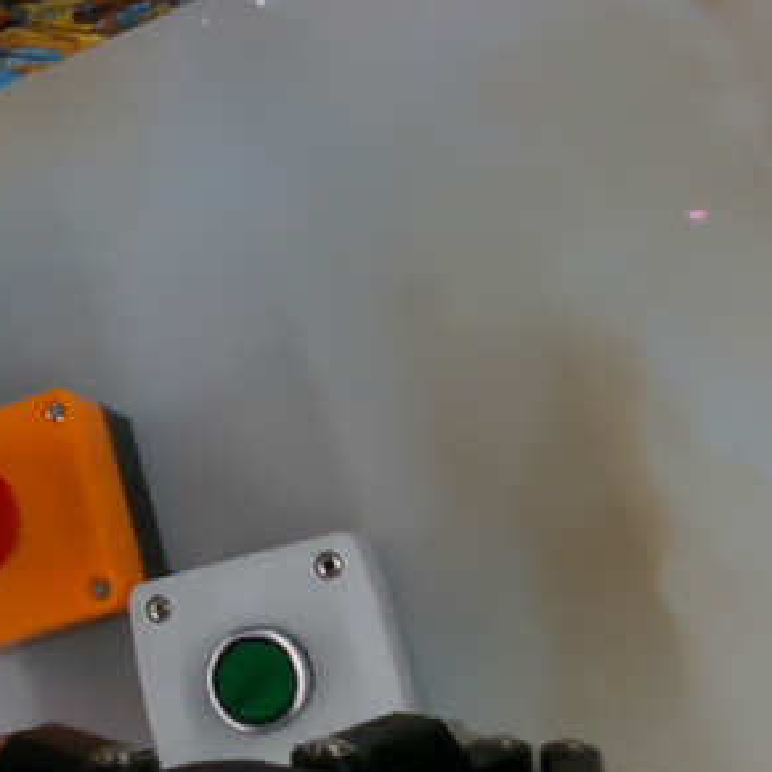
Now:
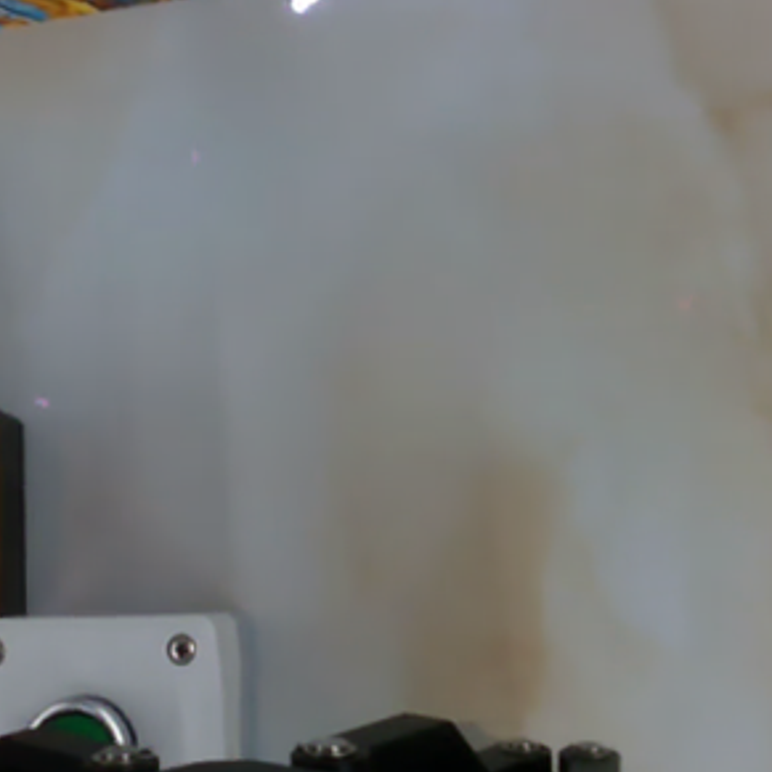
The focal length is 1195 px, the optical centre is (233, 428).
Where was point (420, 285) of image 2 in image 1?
[459, 205]
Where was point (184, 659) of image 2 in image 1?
[332, 573]
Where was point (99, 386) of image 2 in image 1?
[188, 369]
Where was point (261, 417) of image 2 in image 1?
[342, 361]
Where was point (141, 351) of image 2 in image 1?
[219, 329]
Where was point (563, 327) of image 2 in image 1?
[600, 210]
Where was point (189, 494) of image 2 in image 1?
[294, 446]
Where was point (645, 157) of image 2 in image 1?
[637, 39]
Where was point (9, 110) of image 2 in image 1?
[49, 145]
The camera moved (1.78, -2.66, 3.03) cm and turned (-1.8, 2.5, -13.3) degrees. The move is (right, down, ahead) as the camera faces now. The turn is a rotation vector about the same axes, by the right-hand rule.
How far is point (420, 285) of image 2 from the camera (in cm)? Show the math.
Match in image 1: (459, 205)
Lens distortion: small
Without the rotation = (459, 205) rotated by (1.8, -2.5, 13.3) degrees = (456, 220)
Parallax in y = 220 - 285 = -65 px
Pixels from centre = 220 - 428 = -208 px
Depth = (focal length · move down - pixels from centre · move ahead) / parallax = (1195 · (-2.66) - (-208) · 3.03) / (-65) = (-3178.7 - (-630.24)) / (-65) = -2548.46 / (-65) = 39.2 cm
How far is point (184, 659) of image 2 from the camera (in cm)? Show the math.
Match in image 1: (332, 573)
Lens distortion: small
Without the rotation = (332, 573) rotated by (1.8, -2.5, 13.3) degrees = (248, 548)
Parallax in y = 548 - 659 = -111 px
Pixels from centre = 548 - 428 = 120 px
Depth = (focal length · move down - pixels from centre · move ahead) / parallax = (1195 · (-2.66) - 120 · 3.03) / (-111) = (-3178.7 - 363.6) / (-111) = -3542.3 / (-111) = 31.9 cm
